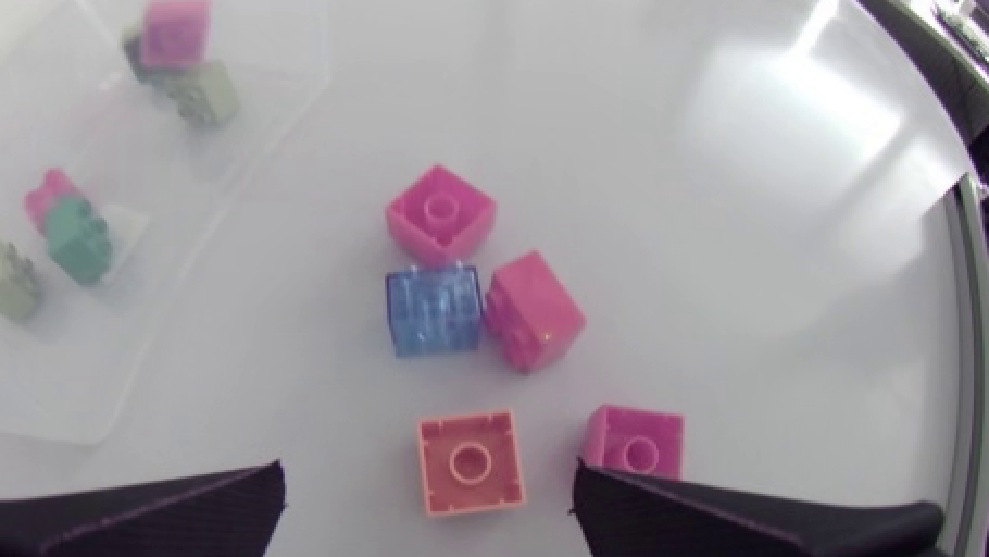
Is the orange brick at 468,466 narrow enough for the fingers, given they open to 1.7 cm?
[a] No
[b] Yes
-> a
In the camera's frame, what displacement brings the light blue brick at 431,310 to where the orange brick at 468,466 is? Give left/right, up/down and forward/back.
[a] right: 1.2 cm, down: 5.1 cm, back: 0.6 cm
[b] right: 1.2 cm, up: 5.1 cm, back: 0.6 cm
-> a
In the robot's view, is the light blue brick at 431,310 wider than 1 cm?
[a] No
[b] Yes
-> b
